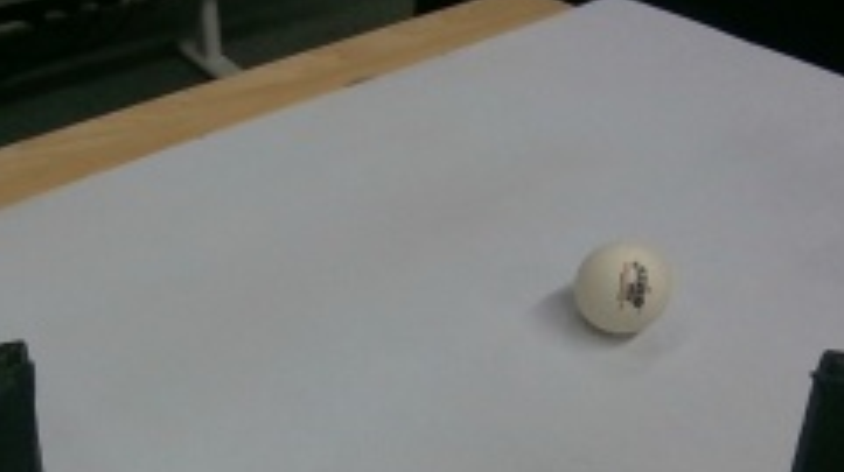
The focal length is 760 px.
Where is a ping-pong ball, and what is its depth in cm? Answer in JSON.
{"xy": [625, 277], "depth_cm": 31.3}
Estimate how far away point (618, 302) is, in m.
0.314
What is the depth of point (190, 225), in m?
0.390
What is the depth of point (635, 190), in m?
0.421
